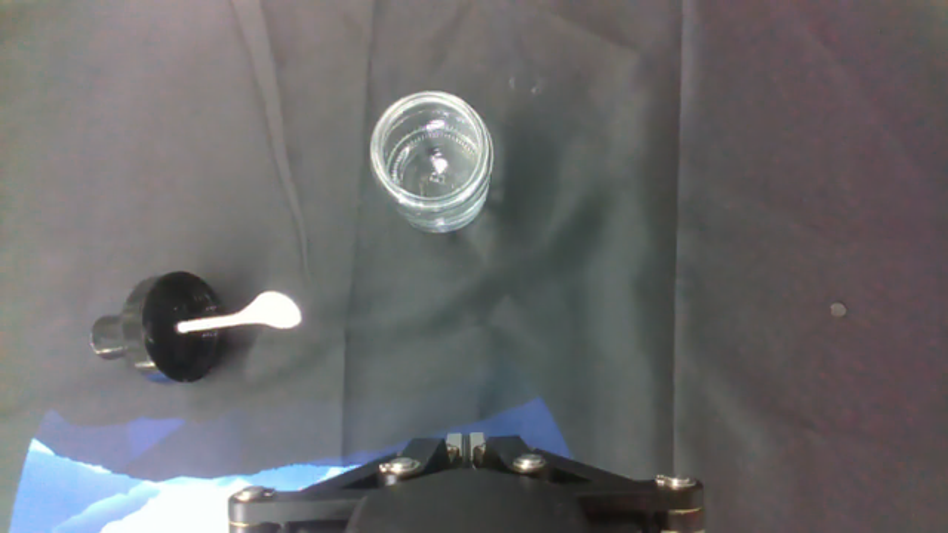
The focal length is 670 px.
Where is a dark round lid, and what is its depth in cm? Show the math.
Location: (182, 298)
Endpoints: (182, 273), (182, 381)
Size in the image = 381 - 273 = 108 px
Physical size ≈ 6.3 cm
Depth = focal length · physical size / size in the image = 670 · 6.3 / 108 = 39.1 cm
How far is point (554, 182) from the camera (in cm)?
43.5
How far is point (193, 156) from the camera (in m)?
0.43
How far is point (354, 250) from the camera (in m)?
0.43
